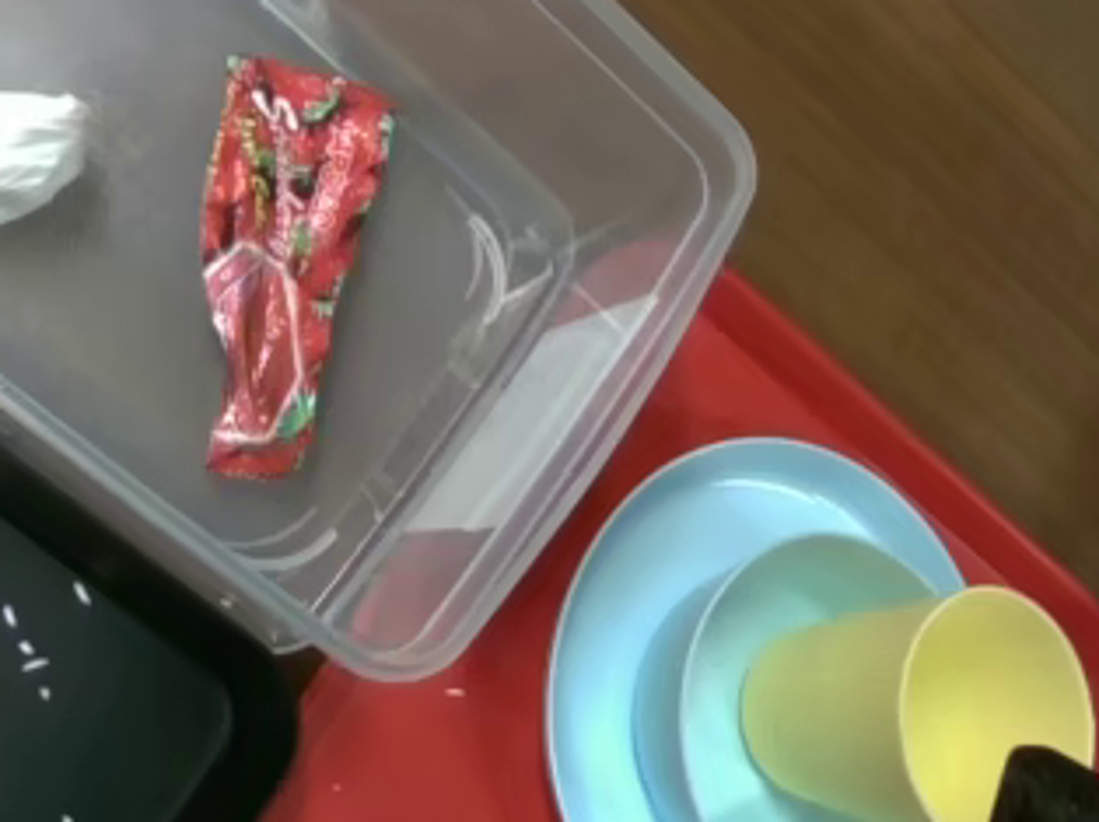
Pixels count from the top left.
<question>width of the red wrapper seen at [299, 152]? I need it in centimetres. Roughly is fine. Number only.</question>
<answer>4</answer>
